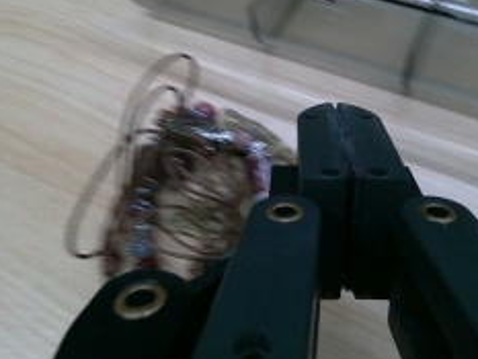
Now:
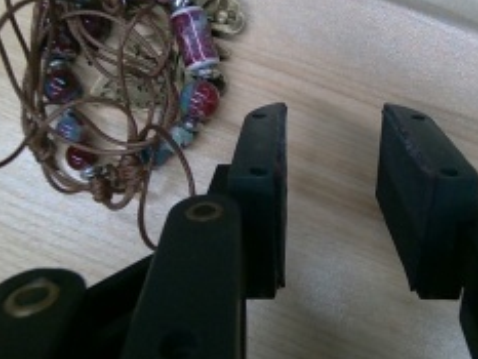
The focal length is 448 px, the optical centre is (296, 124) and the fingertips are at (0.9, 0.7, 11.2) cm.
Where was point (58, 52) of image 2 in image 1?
[149, 181]
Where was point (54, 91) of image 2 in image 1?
[137, 211]
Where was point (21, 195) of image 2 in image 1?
[70, 307]
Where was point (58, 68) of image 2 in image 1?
[145, 194]
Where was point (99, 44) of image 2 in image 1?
[184, 177]
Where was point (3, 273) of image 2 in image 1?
out of view
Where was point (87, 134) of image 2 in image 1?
[153, 254]
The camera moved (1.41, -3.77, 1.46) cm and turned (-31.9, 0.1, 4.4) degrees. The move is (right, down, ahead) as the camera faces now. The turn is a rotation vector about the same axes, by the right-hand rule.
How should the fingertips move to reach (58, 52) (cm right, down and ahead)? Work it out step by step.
Match in image 1: (149, 181)
Lens distortion: small
With the camera's turn undone = (149, 181) rotated by (31.9, -0.1, -4.4) degrees = (131, -68)
Parallax in y = -68 - 52 = -120 px
Pixels from centre = -68 - 124 = -192 px
Depth = (focal length × move down - pixels from centre × move ahead) / parallax = (448 × (-3.77) - (-192) × 1.46) / (-120) = (-1688.96 - (-280.32)) / (-120) = -1408.64 / (-120) = 11.7 cm
Right of the camera = (x - centre x) × depth / focal length = (58 - 296) × 11.7 / 448 = -6.2 cm
Down from the camera = (y - centre y) × depth / focal length = (52 - 124) × 11.7 / 448 = -1.9 cm
From the fingertips = (right, down, depth) - fingertips = (-6.2, -1.9, 11.7) - (0.9, 0.7, 11.2) = (-7.1, -2.6, 0.5) cm
Is that point where the fingertips would close? no
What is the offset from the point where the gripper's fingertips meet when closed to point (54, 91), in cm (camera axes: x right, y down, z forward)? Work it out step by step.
Match in image 1: (137, 211)
Lens distortion: small
With the camera's turn undone = (137, 211) rotated by (31.9, -0.1, -4.4) degrees = (127, -34)
Parallax in y = -34 - 91 = -125 px
Pixels from centre = -34 - 124 = -158 px
Depth = (focal length × move down - pixels from centre × move ahead) / parallax = (448 × (-3.77) - (-158) × 1.46) / (-125) = (-1688.96 - (-230.68)) / (-125) = -1458.28 / (-125) = 11.7 cm
Right of the camera = (x - centre x) × depth / focal length = (54 - 296) × 11.7 / 448 = -6.3 cm
Down from the camera = (y - centre y) × depth / focal length = (91 - 124) × 11.7 / 448 = -0.9 cm
From the fingertips = (right, down, depth) - fingertips = (-6.3, -0.9, 11.7) - (0.9, 0.7, 11.2) = (-7.2, -1.6, 0.5) cm
Is that point where the fingertips would close? no
